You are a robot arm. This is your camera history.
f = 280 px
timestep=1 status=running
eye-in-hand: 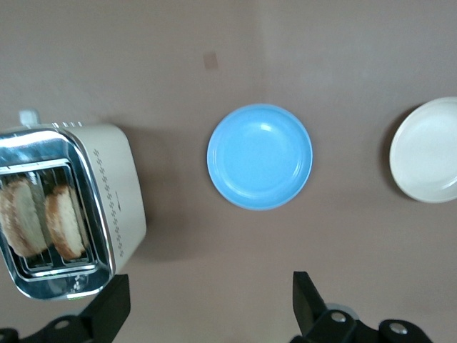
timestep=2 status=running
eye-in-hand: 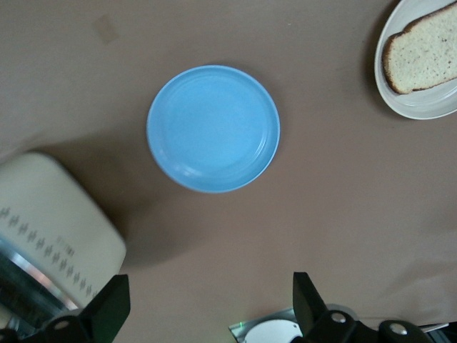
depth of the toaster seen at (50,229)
~36.0 cm
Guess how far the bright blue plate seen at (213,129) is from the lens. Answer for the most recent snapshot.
~43.3 cm
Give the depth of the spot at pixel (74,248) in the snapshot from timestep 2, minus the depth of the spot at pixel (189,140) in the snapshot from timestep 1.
-15.6 cm
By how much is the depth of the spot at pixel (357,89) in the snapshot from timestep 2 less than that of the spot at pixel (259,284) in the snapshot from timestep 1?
17.6 cm
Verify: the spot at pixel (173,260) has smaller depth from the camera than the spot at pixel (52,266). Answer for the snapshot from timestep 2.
nope
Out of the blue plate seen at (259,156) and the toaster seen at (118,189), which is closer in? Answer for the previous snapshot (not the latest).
the toaster
